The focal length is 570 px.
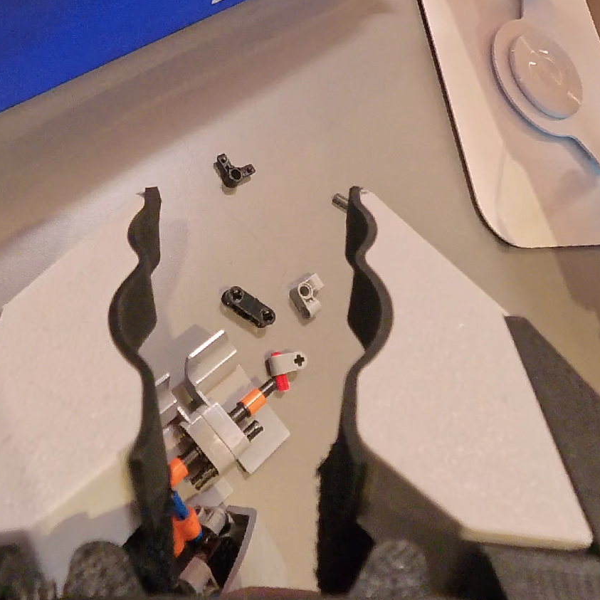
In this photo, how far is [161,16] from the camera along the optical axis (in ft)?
0.734

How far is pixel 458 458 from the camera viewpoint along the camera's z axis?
0.243ft

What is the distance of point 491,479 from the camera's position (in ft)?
0.237

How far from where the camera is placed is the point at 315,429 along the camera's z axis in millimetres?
249

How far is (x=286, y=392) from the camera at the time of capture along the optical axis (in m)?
0.247

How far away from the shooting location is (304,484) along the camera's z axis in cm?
24.1

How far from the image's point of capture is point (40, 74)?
0.199m

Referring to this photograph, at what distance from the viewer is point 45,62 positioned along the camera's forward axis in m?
0.192
